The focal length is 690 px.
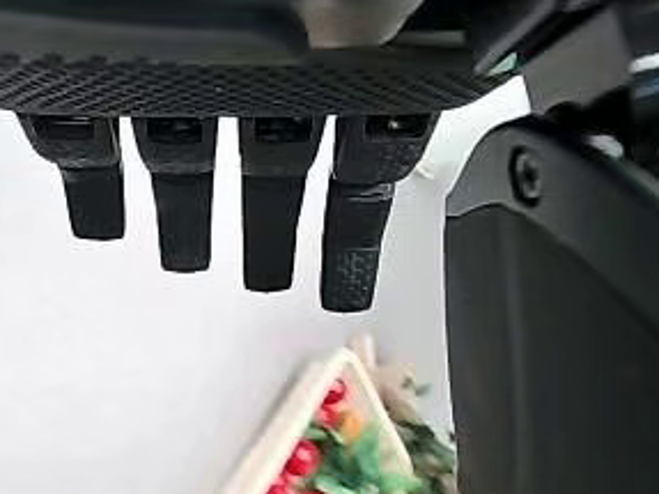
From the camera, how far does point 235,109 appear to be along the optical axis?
0.301 ft

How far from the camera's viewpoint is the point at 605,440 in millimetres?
82

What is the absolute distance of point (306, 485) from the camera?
0.993 meters

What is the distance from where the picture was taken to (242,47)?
68mm

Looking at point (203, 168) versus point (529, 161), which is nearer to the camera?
point (529, 161)

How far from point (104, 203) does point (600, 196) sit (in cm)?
10.5

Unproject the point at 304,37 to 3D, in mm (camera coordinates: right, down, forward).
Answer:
(-3, -19, 67)

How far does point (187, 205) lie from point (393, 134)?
5.7 centimetres

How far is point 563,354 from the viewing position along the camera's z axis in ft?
0.277

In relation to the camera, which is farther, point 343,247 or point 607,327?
point 343,247

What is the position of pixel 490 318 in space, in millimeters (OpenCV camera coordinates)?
(21, 10, 98)

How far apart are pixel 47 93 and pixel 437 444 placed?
126.9 cm

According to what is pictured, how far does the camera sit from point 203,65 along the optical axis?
75 mm

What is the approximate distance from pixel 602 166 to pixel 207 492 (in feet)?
2.873

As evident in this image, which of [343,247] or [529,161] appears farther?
[343,247]

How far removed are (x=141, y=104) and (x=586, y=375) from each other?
0.062 meters

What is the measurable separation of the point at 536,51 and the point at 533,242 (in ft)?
0.067

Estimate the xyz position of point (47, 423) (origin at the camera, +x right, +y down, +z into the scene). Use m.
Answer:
(-0.282, 0.176, 0.653)

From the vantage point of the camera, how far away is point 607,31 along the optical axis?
0.235ft

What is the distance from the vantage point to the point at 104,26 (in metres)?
0.063

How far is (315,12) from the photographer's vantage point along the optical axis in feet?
0.212
